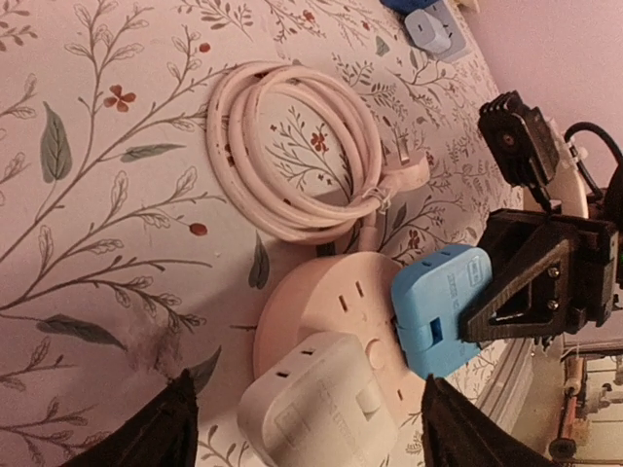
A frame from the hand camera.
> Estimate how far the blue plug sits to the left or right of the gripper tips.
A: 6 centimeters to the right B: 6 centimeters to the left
A
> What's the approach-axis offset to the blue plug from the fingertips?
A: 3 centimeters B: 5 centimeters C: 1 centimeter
B
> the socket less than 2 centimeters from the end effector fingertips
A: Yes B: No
B
